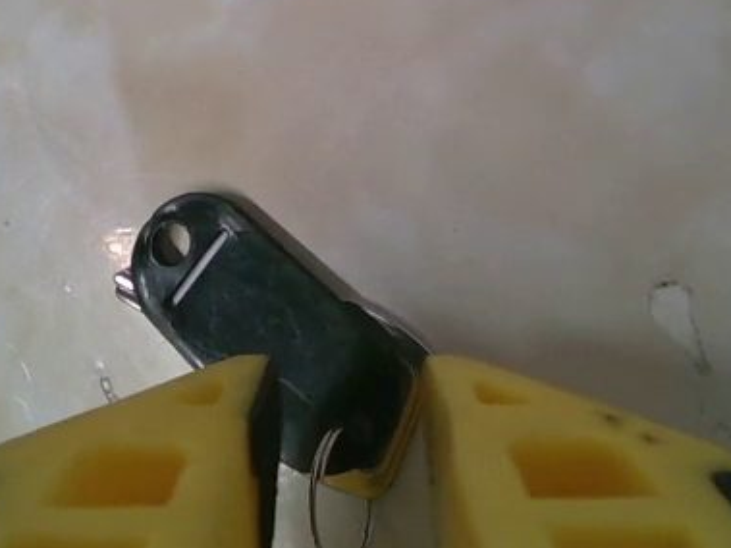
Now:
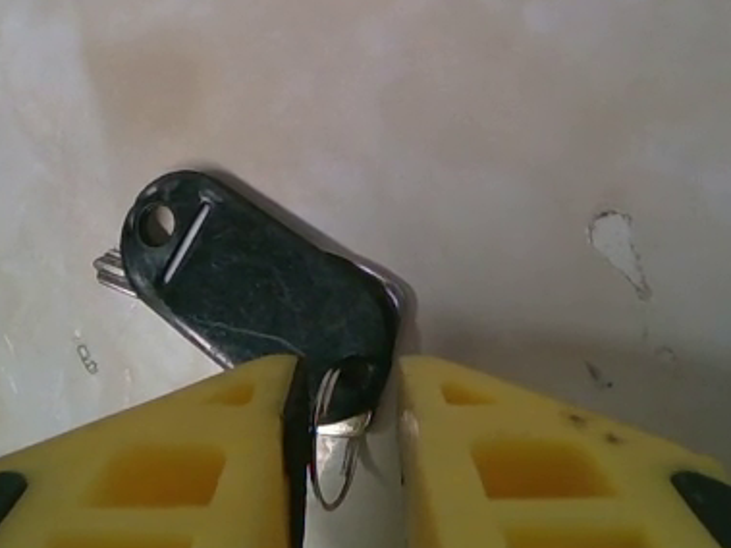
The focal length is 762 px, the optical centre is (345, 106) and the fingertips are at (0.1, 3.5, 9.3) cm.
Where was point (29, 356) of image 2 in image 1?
[47, 384]
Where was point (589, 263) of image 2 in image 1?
[647, 333]
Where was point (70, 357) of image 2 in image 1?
[91, 389]
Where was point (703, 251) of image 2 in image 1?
out of view
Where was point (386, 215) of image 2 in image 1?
[437, 268]
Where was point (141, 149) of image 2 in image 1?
[176, 176]
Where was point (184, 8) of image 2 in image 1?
[227, 35]
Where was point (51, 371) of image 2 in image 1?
[69, 402]
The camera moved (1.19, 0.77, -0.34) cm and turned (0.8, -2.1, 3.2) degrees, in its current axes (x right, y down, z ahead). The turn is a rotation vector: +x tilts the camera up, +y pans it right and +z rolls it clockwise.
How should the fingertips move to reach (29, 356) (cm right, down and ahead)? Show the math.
Same point in image 1: (47, 384)
Lens distortion: small
With the camera's turn undone = (47, 384) rotated by (-0.8, 2.1, -3.2) degrees = (93, 408)
Disparity in x = 93 - 29 = 64 px
Pixels from centre = 93 - 345 = -252 px
Depth = (focal length * move right - pixels from centre * move ahead) / disparity = (762 * 1.19 - (-252) * (-0.34)) / 64 = (906.78 - 85.68) / 64 = 821.1 / 64 = 12.8 cm
Right of the camera = (x - centre x) * depth / focal length = (29 - 345) * 12.8 / 762 = -5.3 cm
Down from the camera = (y - centre y) * depth / focal length = (356 - 106) * 12.8 / 762 = 4.2 cm
Offset = (right, down, depth) - fingertips = (-5.3, 4.2, 12.8) - (0.1, 3.5, 9.3) = (-5.4, 0.7, 3.5) cm
If I closed now, would that point be between the fingertips? no
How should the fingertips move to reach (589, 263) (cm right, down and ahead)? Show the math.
Same point in image 1: (647, 333)
Lens distortion: small
With the camera's turn undone = (647, 333) rotated by (-0.8, 2.1, -3.2) degrees = (694, 330)
Disparity in x = 694 - 589 = 105 px
Pixels from centre = 694 - 345 = 349 px
Depth = (focal length * move right - pixels from centre * move ahead) / disparity = (762 * 1.19 - 349 * (-0.34)) / 105 = (906.78 - (-118.66)) / 105 = 1025.44 / 105 = 9.8 cm
Right of the camera = (x - centre x) * depth / focal length = (589 - 345) * 9.8 / 762 = 3.1 cm
Down from the camera = (y - centre y) * depth / focal length = (263 - 106) * 9.8 / 762 = 2.0 cm
Offset = (right, down, depth) - fingertips = (3.1, 2.0, 9.8) - (0.1, 3.5, 9.3) = (3.0, -1.5, 0.5) cm
If I closed now, would that point be between the fingertips? maybe
